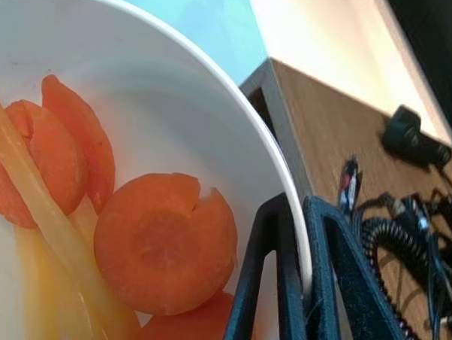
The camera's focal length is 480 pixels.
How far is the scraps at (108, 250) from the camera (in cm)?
15.2
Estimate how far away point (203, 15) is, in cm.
56.1
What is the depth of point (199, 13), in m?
0.570
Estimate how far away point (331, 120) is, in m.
0.480
